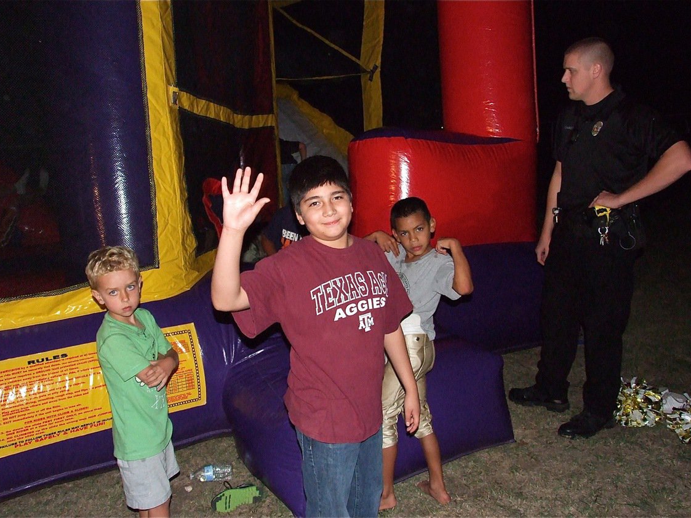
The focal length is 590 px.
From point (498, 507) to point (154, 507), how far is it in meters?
1.53

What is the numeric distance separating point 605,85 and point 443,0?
191cm

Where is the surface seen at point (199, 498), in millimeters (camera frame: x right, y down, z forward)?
(-714, 1171, 2880)

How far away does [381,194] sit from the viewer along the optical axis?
3.98 m

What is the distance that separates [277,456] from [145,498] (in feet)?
1.98

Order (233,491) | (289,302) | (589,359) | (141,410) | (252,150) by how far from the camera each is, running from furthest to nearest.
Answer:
(252,150), (589,359), (233,491), (141,410), (289,302)

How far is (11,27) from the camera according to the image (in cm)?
284

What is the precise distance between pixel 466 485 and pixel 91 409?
1873 millimetres

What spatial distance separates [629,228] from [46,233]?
3.22m

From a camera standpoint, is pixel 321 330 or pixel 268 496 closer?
pixel 321 330

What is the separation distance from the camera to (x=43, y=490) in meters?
3.00

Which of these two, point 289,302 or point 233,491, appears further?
point 233,491

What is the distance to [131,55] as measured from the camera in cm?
304

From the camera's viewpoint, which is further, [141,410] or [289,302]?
[141,410]

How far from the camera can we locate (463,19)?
4.54 metres

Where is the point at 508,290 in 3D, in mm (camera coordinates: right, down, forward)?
(1170, 227, 4241)

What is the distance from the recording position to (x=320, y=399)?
1.89 metres

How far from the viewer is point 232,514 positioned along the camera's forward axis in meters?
2.74

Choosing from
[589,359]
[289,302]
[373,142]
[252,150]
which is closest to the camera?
[289,302]

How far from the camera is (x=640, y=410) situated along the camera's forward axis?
3.45 meters

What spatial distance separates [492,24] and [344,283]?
3.37 meters

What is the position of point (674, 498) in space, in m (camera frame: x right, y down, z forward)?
(1.54, 1.12, 2.78)

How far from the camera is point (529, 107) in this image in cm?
470
